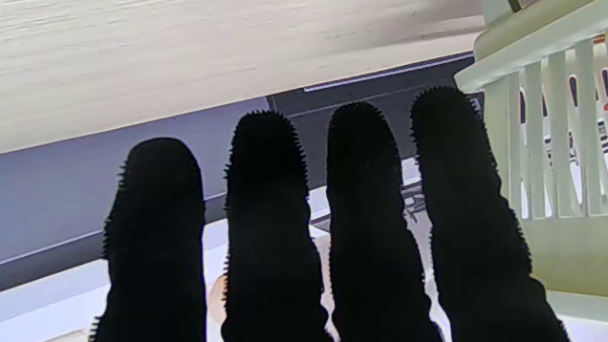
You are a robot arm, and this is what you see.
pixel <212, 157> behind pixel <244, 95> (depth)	11 cm
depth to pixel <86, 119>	41 cm
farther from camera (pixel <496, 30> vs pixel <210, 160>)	Pixel <210, 160>
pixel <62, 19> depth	23 cm
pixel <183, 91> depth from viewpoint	40 cm
